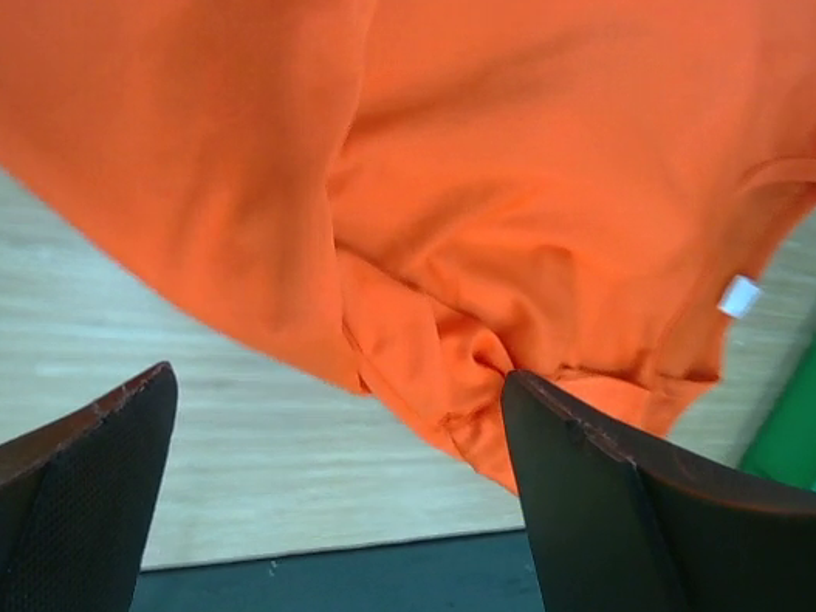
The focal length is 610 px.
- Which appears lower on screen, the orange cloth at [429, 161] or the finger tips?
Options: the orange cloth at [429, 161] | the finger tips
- the finger tips
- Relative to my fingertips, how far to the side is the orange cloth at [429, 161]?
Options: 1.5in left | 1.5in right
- 1.5in right
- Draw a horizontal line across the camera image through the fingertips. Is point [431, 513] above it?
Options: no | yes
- no
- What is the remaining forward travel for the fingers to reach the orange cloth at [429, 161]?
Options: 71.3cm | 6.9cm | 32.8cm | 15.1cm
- 15.1cm
